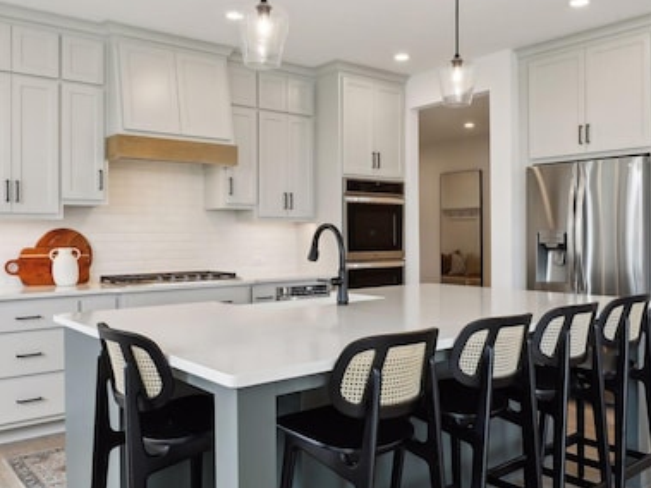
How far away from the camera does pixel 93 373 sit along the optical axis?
2364 millimetres

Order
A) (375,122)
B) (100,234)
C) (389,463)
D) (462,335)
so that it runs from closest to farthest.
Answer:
(462,335) → (389,463) → (100,234) → (375,122)

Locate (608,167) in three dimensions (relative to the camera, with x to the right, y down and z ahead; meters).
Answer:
(1.93, -0.52, 4.37)

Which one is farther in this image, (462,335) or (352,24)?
(352,24)

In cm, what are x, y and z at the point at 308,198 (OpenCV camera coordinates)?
(-15, -39, 550)

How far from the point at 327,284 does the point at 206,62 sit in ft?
6.28

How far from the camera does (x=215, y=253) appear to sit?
17.1 ft

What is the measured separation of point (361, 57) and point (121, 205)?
2.23 meters

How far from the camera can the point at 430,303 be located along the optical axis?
2982 mm

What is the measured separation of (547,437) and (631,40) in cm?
283

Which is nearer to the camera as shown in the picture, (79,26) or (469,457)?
(469,457)

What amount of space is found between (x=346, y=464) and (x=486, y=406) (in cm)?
55

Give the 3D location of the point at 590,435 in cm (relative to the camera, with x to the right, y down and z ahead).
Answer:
(154, 112, 375)

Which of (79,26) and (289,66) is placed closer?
(79,26)

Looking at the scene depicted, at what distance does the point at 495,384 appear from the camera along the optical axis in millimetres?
2146

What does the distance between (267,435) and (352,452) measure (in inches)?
10.2

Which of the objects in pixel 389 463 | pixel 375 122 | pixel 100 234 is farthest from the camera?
pixel 375 122

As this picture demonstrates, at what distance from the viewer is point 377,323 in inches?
91.4

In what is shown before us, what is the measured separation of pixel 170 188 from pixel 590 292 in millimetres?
3174

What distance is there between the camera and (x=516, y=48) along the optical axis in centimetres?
494

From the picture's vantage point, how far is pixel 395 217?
18.8ft

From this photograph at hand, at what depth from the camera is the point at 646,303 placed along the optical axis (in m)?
2.86

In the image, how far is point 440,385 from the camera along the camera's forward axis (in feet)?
7.94
